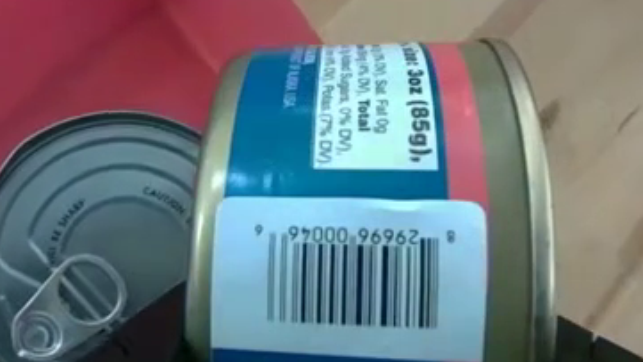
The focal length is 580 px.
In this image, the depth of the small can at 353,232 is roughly 7 cm.
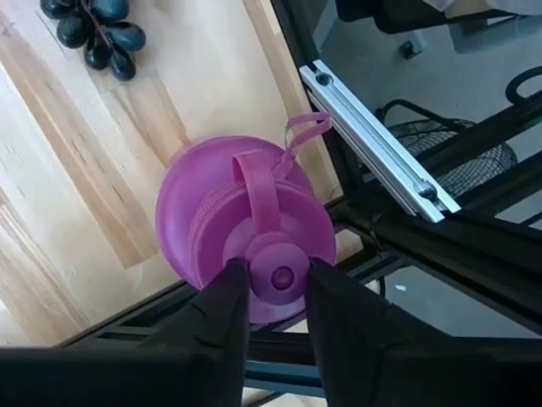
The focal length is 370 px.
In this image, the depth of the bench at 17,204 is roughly 24 cm.
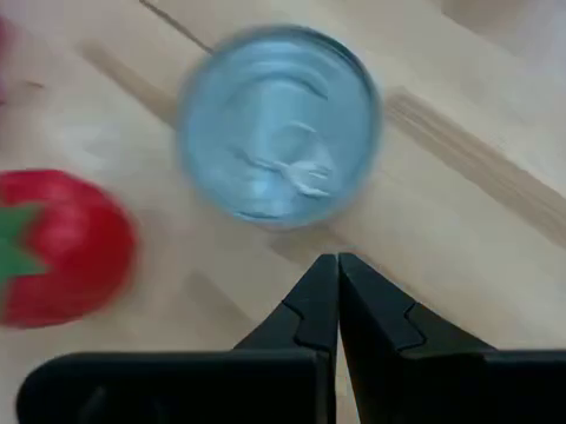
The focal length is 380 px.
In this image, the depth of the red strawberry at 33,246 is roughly 14 cm.
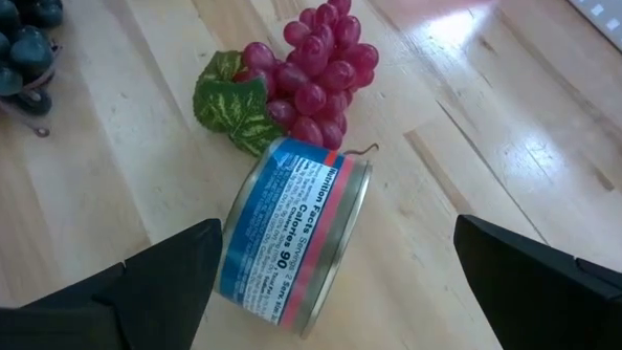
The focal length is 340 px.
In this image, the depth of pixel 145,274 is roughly 7 cm.
